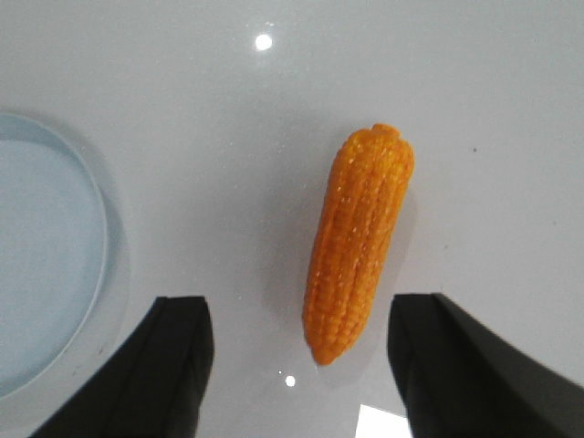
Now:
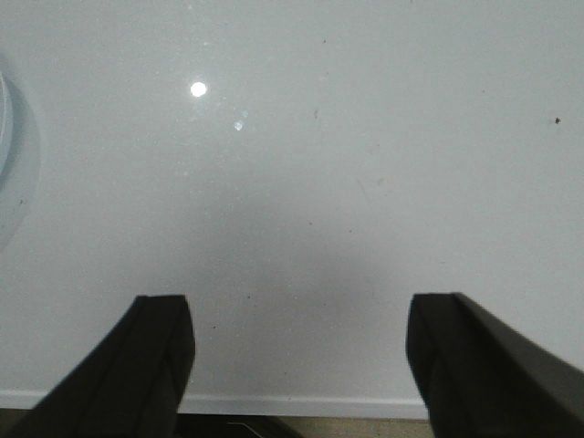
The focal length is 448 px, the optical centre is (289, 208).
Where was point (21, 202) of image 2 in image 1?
[102, 351]
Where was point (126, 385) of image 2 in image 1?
on the gripper
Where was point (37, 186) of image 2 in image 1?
[120, 338]
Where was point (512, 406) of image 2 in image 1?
on the gripper
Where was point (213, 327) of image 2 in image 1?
out of view
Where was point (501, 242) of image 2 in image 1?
out of view
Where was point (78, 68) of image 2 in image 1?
[180, 212]
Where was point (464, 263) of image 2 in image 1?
out of view
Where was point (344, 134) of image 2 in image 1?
hidden
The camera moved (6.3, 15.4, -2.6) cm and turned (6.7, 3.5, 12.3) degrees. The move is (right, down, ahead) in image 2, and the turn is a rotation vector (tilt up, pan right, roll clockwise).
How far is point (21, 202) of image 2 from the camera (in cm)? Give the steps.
Match in image 1: (102, 351)
Lens distortion: small
Without the rotation = (102, 351) rotated by (-6.7, -3.5, -12.3) degrees = (102, 459)
Shift in y = 459 - 202 = 257 px
Pixels from centre = 459 - 208 = 251 px
Depth = (focal length * move down - pixels from centre * move ahead) / shift = (448 * 15.4 - 251 * (-2.6)) / 257 = (6899.2 - (-652.6)) / 257 = 7551.8 / 257 = 29.4 cm
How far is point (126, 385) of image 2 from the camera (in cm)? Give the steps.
Match in image 1: it moves with the camera, so can't triangulate
Estimated depth ≈ 7.9 cm
